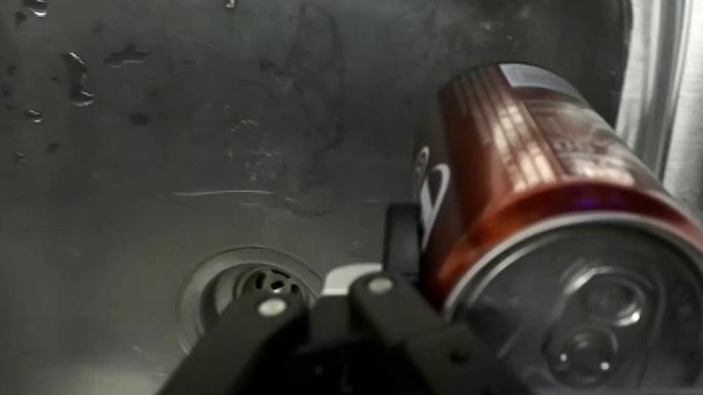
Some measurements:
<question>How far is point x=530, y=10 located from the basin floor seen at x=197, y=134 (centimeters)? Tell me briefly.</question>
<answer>approx 21.8 cm</answer>
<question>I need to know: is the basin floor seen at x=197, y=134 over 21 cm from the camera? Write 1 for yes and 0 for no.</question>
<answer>1</answer>
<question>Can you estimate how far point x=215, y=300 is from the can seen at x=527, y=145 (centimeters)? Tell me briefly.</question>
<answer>Best guess: 38.5 cm.</answer>
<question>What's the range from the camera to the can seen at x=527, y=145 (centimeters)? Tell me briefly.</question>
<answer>Close to 14.5 cm.</answer>
